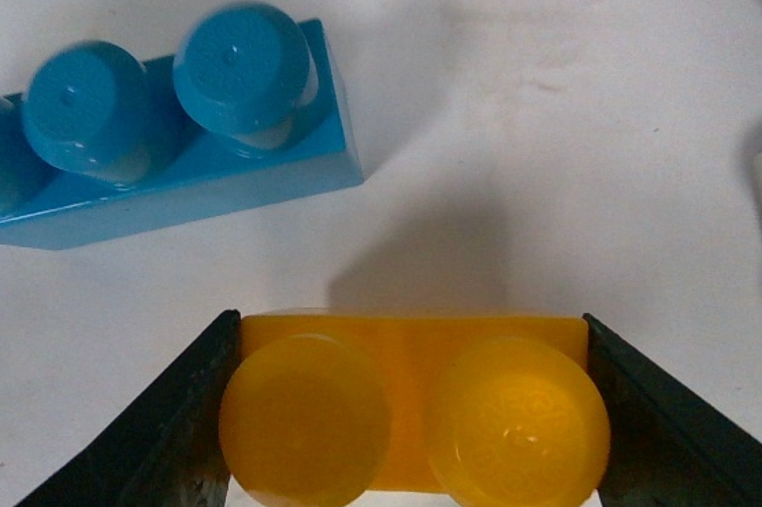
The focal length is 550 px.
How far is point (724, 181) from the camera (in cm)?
14.8
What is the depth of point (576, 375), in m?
0.078
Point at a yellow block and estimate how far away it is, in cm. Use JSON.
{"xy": [478, 409], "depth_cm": 7.6}
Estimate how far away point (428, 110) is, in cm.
15.8
